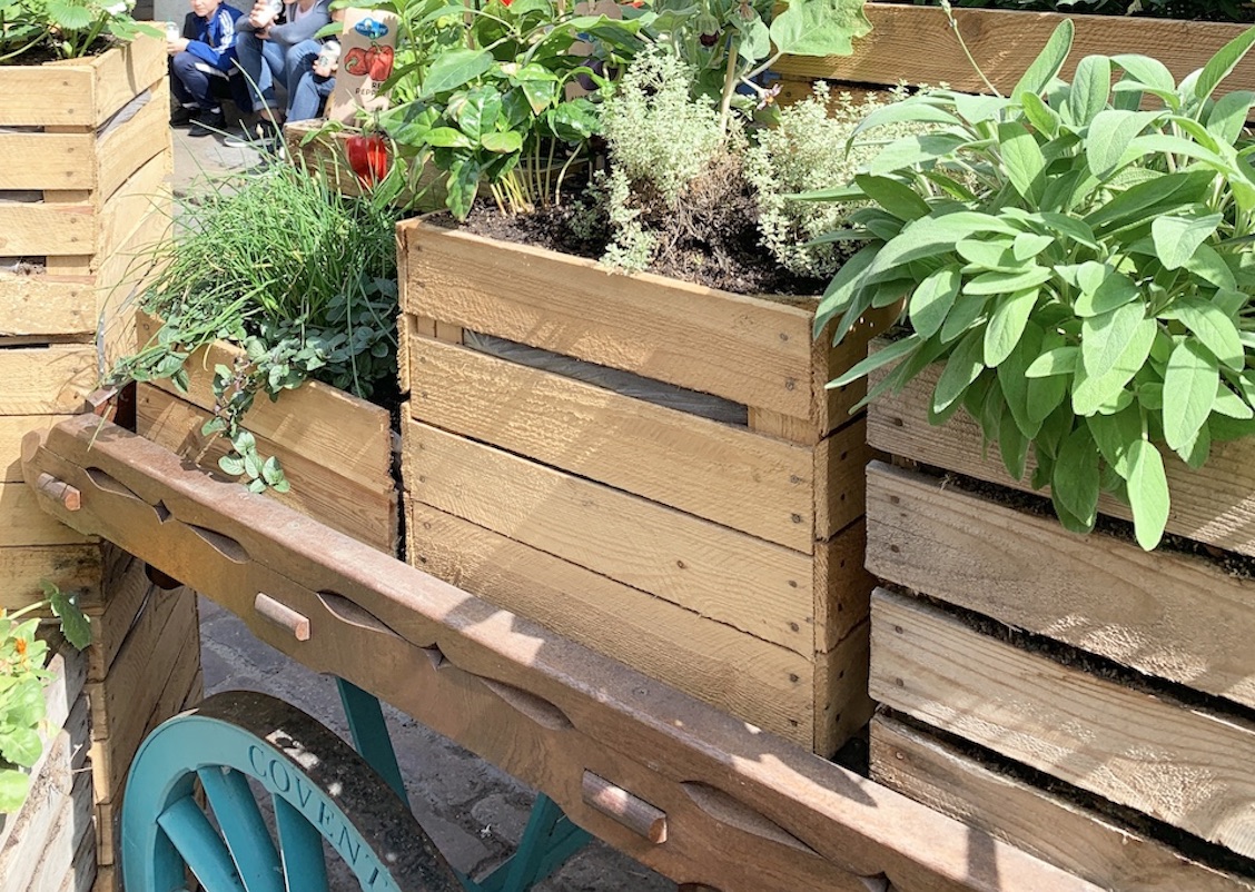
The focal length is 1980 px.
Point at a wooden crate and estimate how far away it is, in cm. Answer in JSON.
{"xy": [640, 474], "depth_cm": 201.6}
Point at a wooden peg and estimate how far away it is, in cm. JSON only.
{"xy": [624, 808], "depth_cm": 197.8}
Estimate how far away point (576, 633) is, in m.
2.14
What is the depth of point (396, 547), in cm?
234.0
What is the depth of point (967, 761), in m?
1.82
